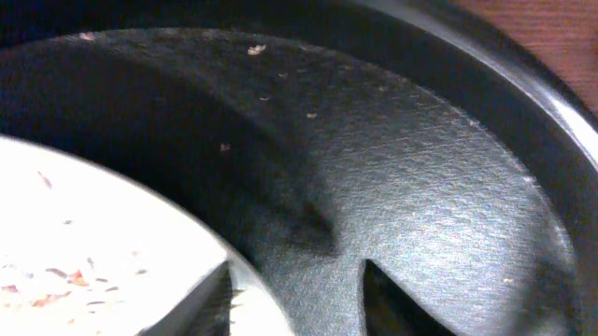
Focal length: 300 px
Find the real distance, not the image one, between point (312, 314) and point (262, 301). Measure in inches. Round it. 1
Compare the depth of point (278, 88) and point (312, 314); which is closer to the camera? point (278, 88)
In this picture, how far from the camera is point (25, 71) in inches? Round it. 3
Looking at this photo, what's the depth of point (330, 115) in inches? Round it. 4
